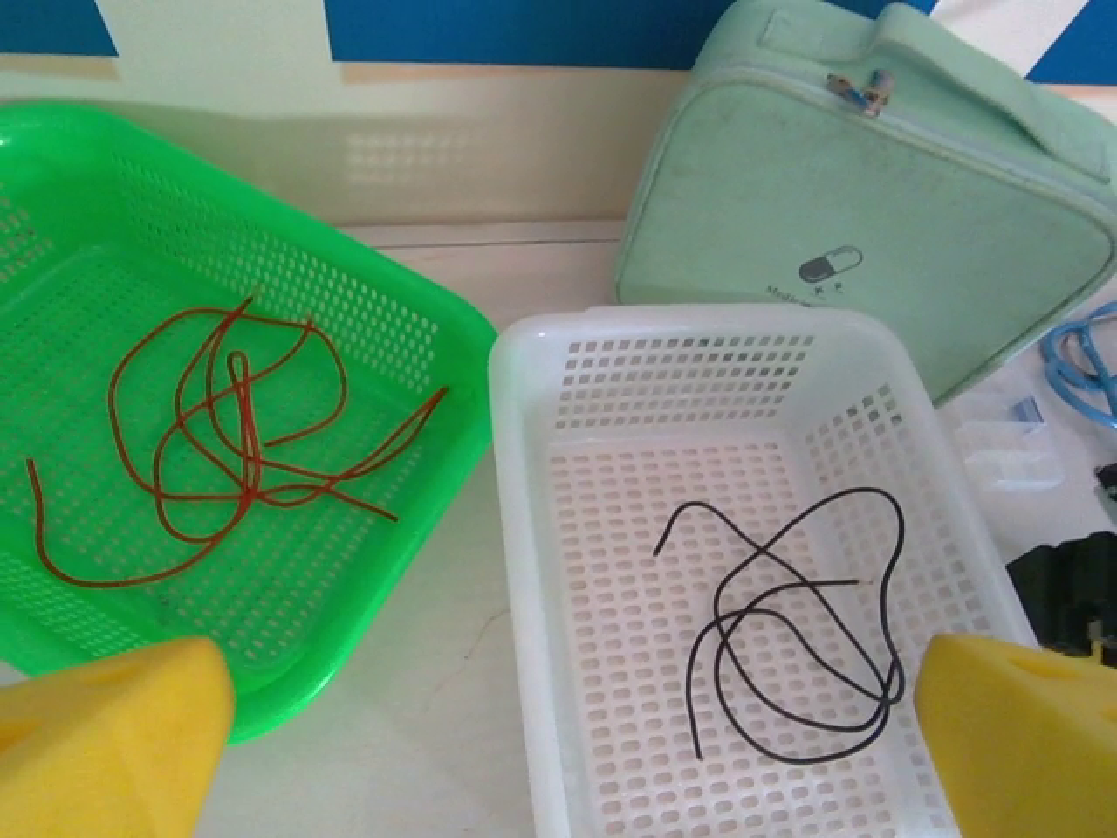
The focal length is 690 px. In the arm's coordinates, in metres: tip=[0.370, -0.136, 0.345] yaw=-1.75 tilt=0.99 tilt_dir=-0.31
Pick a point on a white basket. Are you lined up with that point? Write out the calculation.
White basket: at (634, 411)
Where the gripper would land if lowered vertically: (464, 780)
Error right in the image ≈ 0.099 m
Error up in the image ≈ 0.219 m
Image right, in the arm's axes = (cos(yaw), sin(yaw)) = (cos(-1.75), sin(-1.75)) = (-0.178, -0.984)
Image up, in the arm's axes = (-sin(yaw), cos(yaw)) = (0.984, -0.178)
Move = error right * image right + error up * image up = 0.099 * (-0.178, -0.984) + 0.219 * (0.984, -0.178) = (0.198, -0.136) m
New position = tip + move = (0.370, -0.136) + (0.198, -0.136) = (0.568, -0.272) m
Distance to move = sqrt(0.198^2 + (-0.136)^2) = 0.240 m
Lined up (within 0.02 m)? 0.240 >= 0.02, so no
